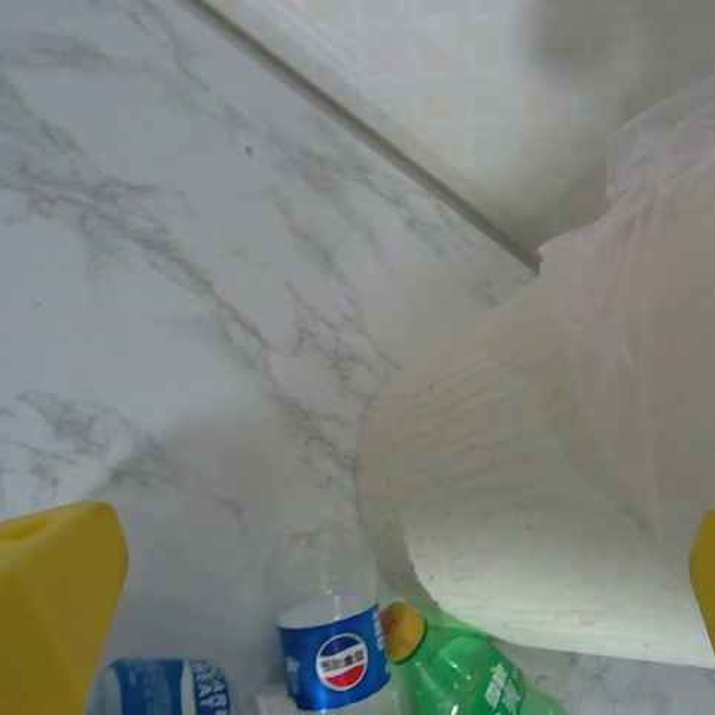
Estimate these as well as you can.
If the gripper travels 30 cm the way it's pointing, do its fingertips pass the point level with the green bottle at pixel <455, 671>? yes
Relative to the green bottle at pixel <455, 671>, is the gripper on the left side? yes
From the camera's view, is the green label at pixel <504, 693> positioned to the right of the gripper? yes
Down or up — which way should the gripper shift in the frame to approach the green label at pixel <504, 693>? down
